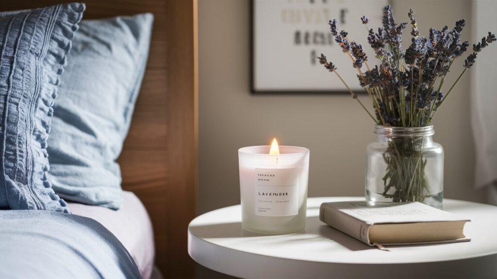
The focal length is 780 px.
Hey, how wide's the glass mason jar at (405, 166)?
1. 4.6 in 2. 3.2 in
1.
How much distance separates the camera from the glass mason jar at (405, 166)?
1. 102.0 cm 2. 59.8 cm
1.
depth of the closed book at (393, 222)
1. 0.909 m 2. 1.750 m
1.
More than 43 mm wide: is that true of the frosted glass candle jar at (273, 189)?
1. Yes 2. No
1.
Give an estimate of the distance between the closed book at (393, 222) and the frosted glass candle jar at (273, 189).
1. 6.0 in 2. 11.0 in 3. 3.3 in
1.
